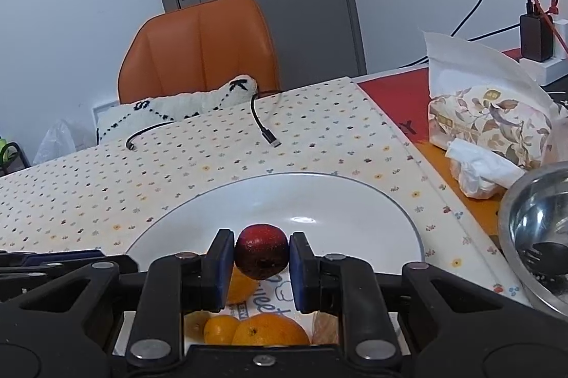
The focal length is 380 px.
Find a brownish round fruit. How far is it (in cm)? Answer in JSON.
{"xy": [260, 254], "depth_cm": 12.3}
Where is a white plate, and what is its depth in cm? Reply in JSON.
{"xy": [343, 215], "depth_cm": 27.3}
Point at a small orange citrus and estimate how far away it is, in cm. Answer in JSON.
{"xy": [220, 329], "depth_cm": 20.2}
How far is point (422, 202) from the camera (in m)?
0.288
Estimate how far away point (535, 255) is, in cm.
19.9
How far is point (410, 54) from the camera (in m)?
1.325
